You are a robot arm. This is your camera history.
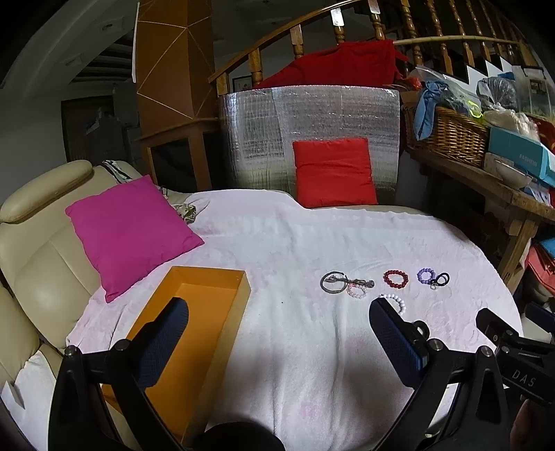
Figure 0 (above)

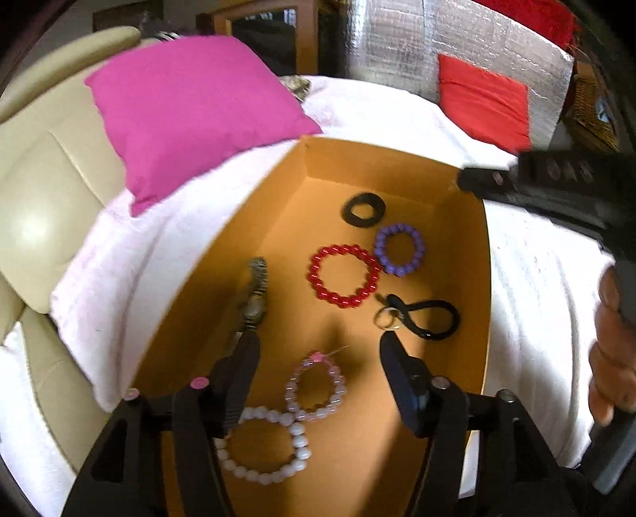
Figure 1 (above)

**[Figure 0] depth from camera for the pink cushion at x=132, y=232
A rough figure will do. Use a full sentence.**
As far as I can tell, the pink cushion at x=132, y=232 is 0.55m from the camera.

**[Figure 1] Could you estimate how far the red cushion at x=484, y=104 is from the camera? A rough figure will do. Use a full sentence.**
The distance from the camera to the red cushion at x=484, y=104 is 0.56m.

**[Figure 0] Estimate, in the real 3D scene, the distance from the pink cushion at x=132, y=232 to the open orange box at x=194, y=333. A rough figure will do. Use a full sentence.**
From the pink cushion at x=132, y=232 to the open orange box at x=194, y=333 it is 0.40m.

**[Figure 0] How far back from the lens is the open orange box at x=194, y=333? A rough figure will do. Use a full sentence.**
Seen from the camera, the open orange box at x=194, y=333 lies at a depth of 0.37m.

